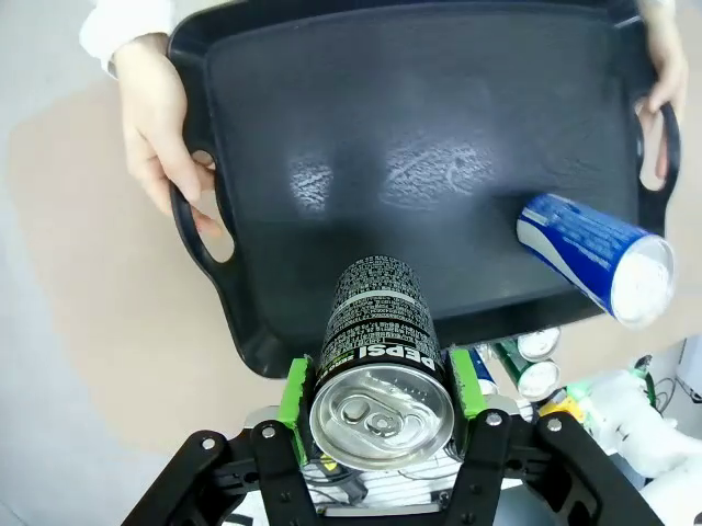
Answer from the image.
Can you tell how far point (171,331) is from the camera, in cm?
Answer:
Depth: 52.4 cm.
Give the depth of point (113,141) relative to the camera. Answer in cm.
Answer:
Roughly 42.7 cm from the viewpoint.
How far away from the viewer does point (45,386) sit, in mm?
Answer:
The camera is 1194 mm from point (45,386).
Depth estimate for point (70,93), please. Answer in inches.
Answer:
It's 15.6 in away.
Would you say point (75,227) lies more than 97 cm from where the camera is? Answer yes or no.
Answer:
No.
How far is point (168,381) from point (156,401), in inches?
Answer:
About 2.1 in apart.
